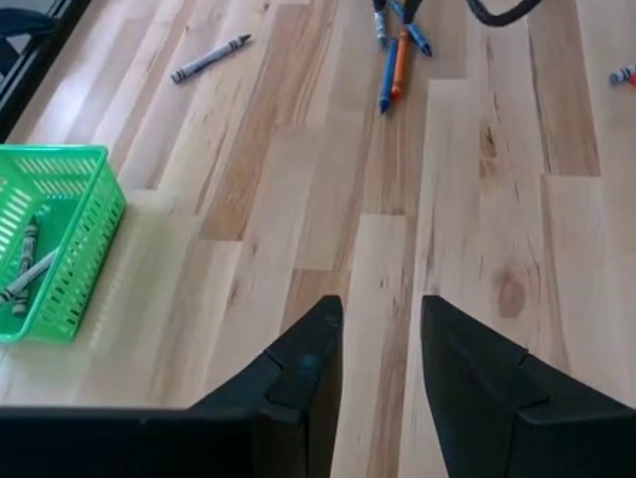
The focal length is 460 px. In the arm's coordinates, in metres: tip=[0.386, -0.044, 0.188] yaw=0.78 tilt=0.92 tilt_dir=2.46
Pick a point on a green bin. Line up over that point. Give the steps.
Green bin: pixel (6, 250)
Spot straight below the gripper: (411, 446)
Error right in the image ≈ -0.316 m
Error up in the image ≈ 0.151 m
Image right, in the arm's axes = (cos(yaw), sin(yaw)) = (cos(0.78), sin(0.78)) = (0.711, 0.703)
Image up, in the arm's axes = (-sin(yaw), cos(yaw)) = (-0.703, 0.711)
Move = error right × image right + error up × image up = -0.316 × (0.711, 0.703) + 0.151 × (-0.703, 0.711) = (-0.331, -0.115) m
Target = tip + move = (0.386, -0.044) + (-0.331, -0.115) = (0.055, -0.159) m
Distance to move = √((-0.331)² + (-0.115)²) = 0.350 m
Lined up before the move (within 0.02 m)? 0.350 ≥ 0.02, so no
